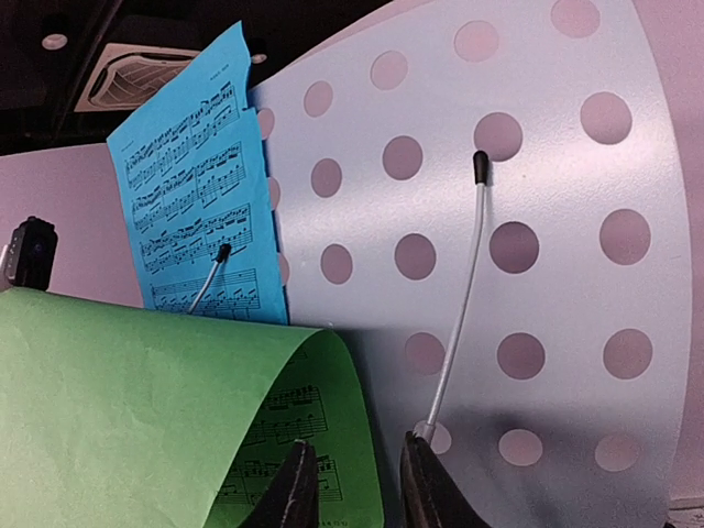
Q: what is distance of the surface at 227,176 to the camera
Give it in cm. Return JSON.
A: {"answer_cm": 22.5}
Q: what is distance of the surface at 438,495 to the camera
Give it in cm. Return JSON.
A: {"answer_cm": 6.3}
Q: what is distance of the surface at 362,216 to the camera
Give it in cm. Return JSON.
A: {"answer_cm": 17.2}
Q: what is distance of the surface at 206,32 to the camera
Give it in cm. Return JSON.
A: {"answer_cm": 233.8}
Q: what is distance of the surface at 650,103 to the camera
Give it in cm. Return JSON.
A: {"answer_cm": 9.5}
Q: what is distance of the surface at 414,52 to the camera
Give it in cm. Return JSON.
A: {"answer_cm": 14.8}
